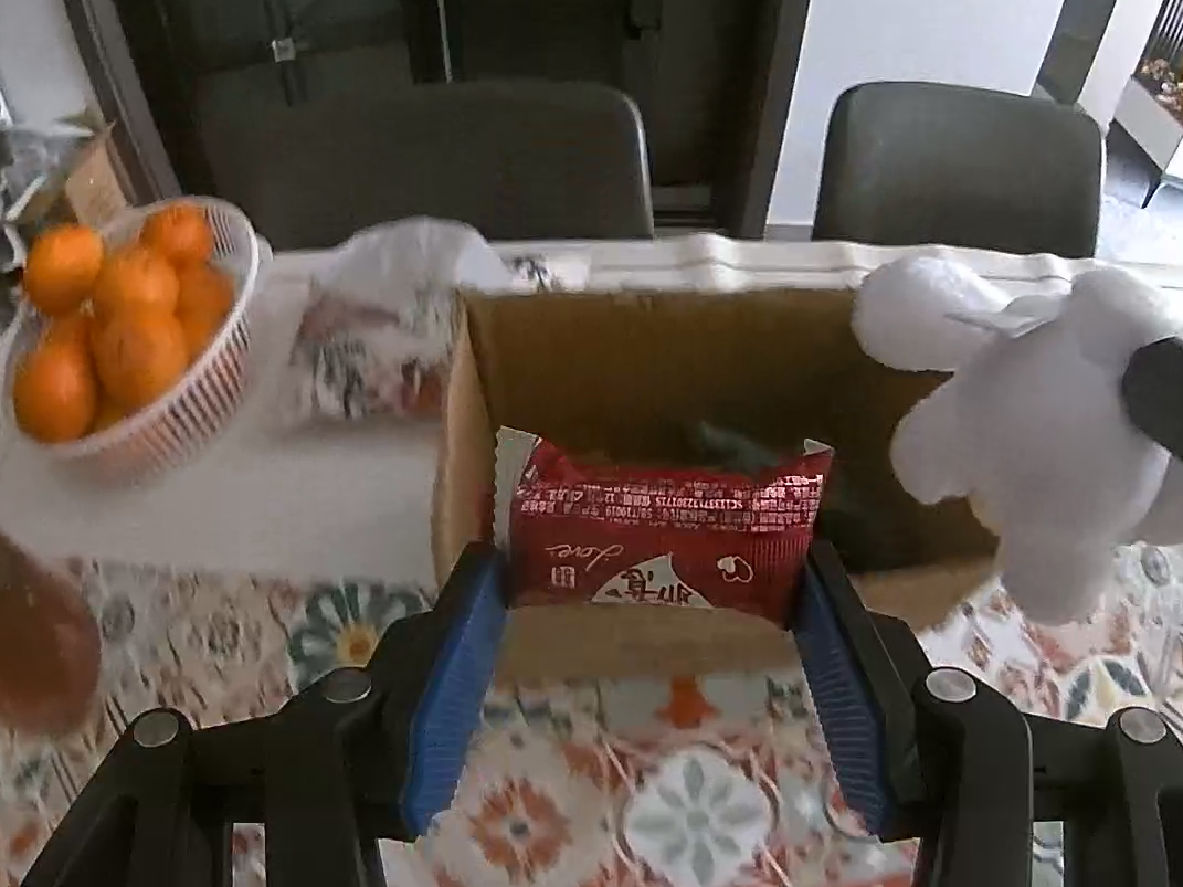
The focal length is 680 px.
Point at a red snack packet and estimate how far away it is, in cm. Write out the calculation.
Location: (666, 532)
Edges: (497, 518), (810, 537)
Size in pixels = √((810 - 497)² + (537 - 518)²) = 314 px
Physical size ≈ 5.2 cm
Distance = focal length · physical size / size in pixels = 680 · 5.2 / 314 = 11.3 cm
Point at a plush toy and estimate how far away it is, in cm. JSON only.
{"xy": [1031, 431], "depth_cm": 11.3}
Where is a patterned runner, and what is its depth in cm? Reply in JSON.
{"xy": [699, 829], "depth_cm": 29.7}
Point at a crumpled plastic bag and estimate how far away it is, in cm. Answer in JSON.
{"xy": [390, 320], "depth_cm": 41.2}
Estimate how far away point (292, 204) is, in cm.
52.2
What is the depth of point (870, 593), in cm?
23.7
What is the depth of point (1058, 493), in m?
0.111
